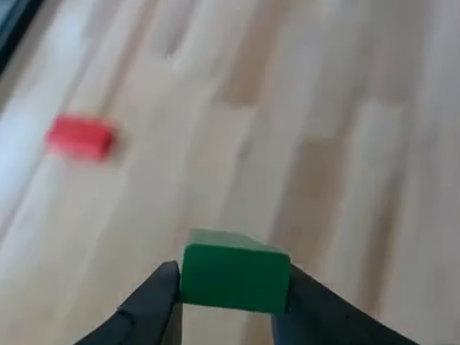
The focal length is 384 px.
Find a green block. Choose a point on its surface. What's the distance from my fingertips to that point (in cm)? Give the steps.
Where the fingertips would meet: at (226, 282), depth ≈ 11.0 cm
Green block: at (237, 275), depth ≈ 8.6 cm
Ahead = object depth − fingertip depth = 8.6 − 11.0 = -2.4 cm
Right of the fingertips ≈ 0.0 cm
Down from the fingertips ≈ -0.6 cm
Straight-line distance = √(ahead² + right² + down²) = √((-2.4)² + 0.0² + (-0.6)²) = 2.5 cm
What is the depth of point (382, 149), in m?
0.309
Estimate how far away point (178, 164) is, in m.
0.338
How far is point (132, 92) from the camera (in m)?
0.374
